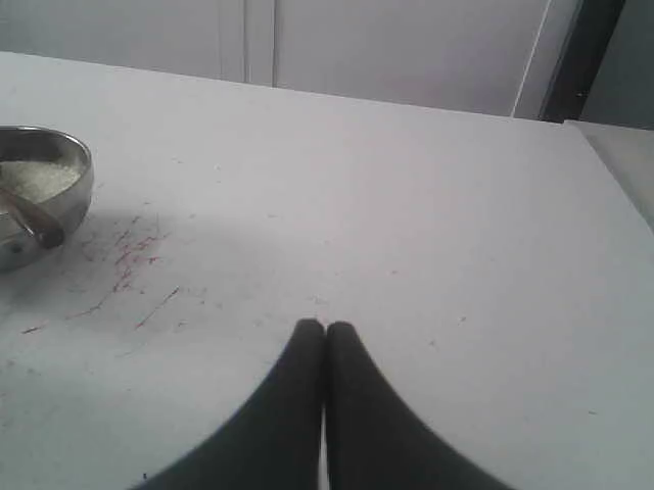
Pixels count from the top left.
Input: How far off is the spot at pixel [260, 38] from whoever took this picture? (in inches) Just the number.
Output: 37.7
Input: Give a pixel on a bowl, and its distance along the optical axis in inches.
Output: [77, 195], 14.4 inches
